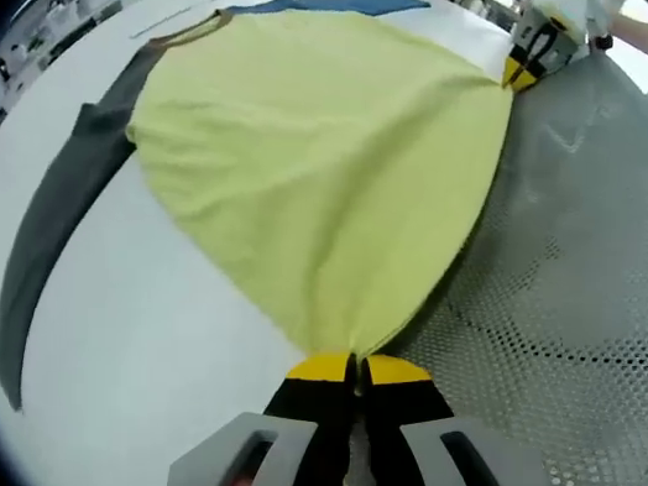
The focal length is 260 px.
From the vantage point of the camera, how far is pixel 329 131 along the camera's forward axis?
0.167m

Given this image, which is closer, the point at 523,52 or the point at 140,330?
the point at 140,330

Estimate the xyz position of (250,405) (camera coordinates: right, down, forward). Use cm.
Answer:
(-3.9, 7.9, 10.8)

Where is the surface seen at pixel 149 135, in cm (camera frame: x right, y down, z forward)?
(-14.0, -8.2, 15.9)

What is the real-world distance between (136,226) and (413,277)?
172 millimetres

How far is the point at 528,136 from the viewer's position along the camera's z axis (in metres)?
0.200

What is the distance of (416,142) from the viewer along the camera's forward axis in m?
0.176

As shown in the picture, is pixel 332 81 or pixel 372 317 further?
pixel 332 81

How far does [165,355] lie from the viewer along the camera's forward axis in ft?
0.370

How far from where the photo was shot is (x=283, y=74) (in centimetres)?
19.5

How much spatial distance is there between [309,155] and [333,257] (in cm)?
6.6

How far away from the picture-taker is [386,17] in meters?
0.287

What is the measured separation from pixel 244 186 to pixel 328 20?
0.286m

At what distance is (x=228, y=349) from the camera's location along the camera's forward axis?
0.387ft

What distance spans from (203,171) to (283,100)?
0.083 metres

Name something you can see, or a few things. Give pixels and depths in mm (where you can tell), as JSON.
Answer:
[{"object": "white table", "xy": [135, 348]}, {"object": "yellow garment", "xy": [320, 162], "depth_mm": 155}]

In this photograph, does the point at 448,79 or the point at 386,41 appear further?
the point at 386,41

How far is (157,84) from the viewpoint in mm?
189
